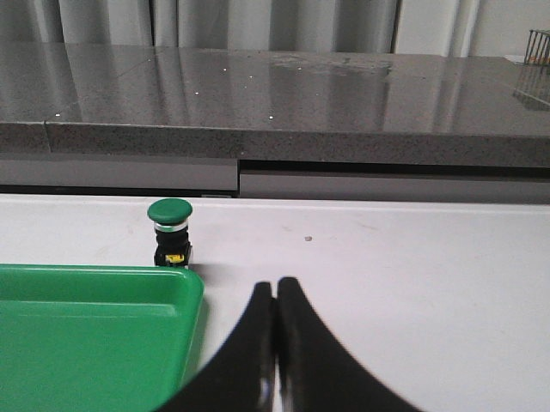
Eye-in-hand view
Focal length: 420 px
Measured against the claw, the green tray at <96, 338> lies left.
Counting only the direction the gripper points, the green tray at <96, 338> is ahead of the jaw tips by 17.9 centimetres.
